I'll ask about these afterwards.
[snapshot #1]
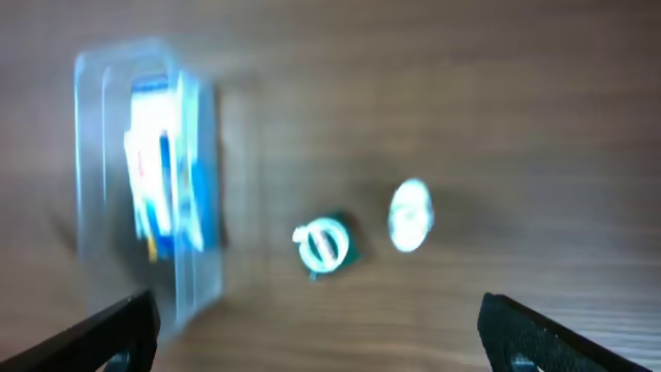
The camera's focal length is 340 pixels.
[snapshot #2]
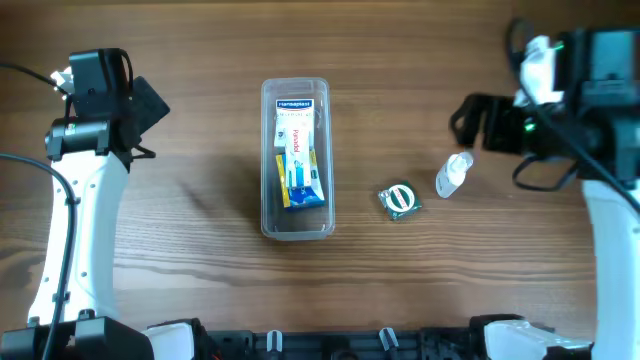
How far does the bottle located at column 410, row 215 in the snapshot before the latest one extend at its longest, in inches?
2.4 inches
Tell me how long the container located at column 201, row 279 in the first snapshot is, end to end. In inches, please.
13.8 inches
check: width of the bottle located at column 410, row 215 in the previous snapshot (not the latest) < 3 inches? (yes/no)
yes
